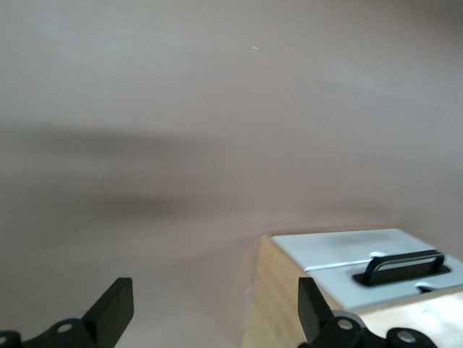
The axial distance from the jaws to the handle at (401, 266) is 231 mm.
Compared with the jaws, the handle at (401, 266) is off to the right.
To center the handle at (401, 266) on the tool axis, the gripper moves 253 mm right and 87 mm down.
